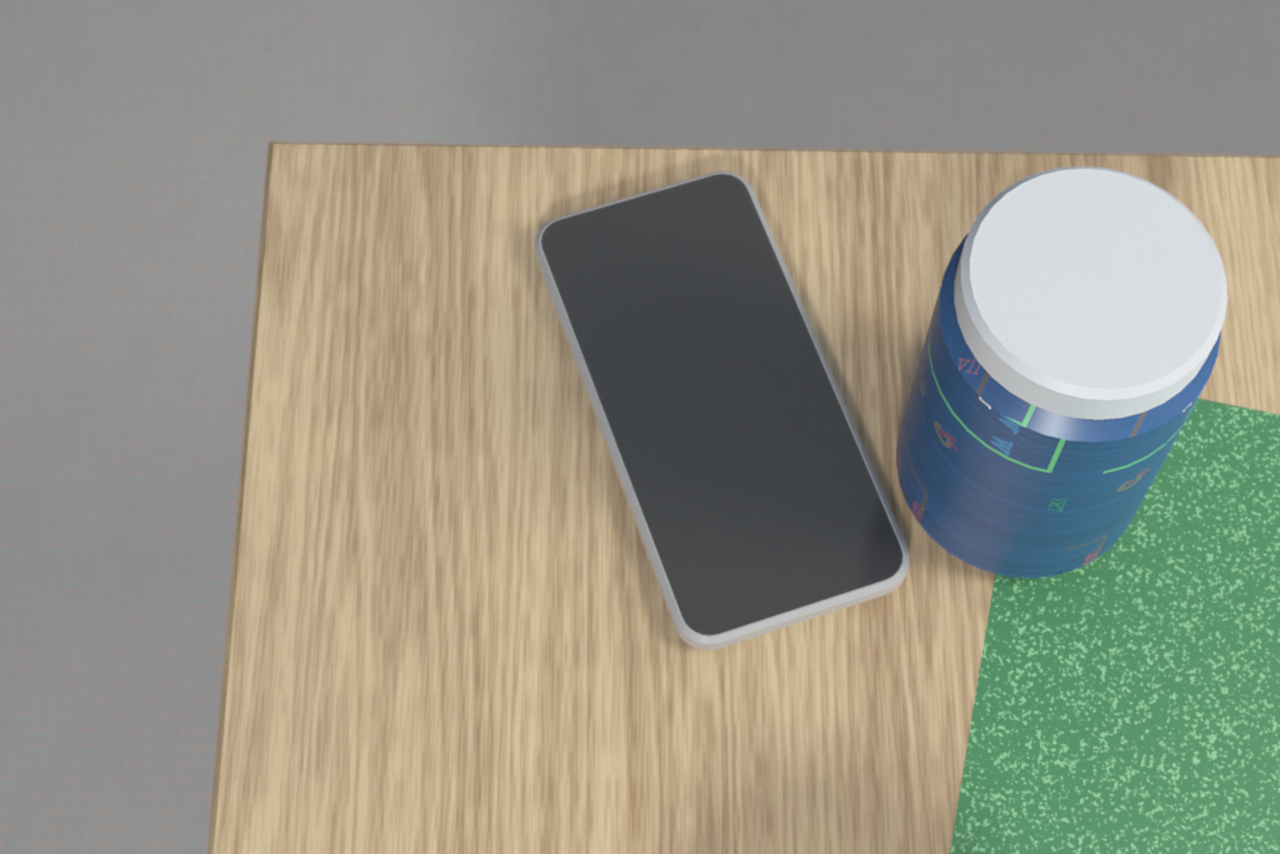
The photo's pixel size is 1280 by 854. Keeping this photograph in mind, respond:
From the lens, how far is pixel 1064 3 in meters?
1.564

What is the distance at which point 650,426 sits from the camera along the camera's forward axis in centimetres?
67.4

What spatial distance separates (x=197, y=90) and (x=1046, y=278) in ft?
3.423

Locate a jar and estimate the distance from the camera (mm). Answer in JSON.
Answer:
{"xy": [1058, 369], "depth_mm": 561}

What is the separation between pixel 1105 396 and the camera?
559mm

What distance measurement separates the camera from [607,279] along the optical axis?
0.694 meters

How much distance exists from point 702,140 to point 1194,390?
95.3 cm

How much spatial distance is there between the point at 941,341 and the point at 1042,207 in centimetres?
4.2

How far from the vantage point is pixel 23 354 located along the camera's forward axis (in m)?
1.433

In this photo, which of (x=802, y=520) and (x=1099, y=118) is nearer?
(x=802, y=520)

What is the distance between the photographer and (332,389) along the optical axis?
2.250 feet

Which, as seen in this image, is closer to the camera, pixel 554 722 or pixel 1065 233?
pixel 1065 233

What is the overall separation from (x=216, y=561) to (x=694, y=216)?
738 millimetres

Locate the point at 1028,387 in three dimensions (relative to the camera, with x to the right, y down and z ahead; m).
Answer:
(0.096, -0.010, 0.565)

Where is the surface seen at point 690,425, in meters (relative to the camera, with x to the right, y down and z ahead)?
(0.015, 0.000, 0.674)

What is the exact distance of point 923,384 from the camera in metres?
0.619

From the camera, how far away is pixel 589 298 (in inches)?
27.23
